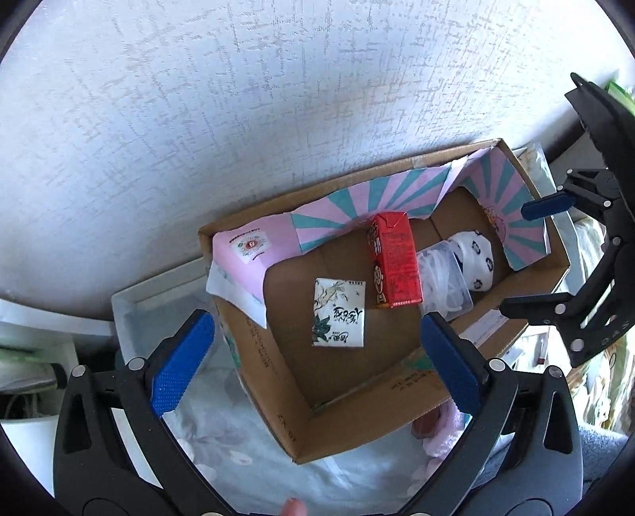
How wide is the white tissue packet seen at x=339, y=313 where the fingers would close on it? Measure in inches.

The white tissue packet seen at x=339, y=313: about 1.9 inches.

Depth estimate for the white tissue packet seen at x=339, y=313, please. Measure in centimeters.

It's roughly 21.9 centimeters from the lens.

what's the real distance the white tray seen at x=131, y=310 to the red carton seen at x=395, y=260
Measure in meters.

The distance is about 0.271 meters.

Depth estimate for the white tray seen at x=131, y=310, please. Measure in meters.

0.202 meters or so.

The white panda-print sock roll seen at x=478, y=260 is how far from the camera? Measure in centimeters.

Its depth is about 22.3 centimeters.

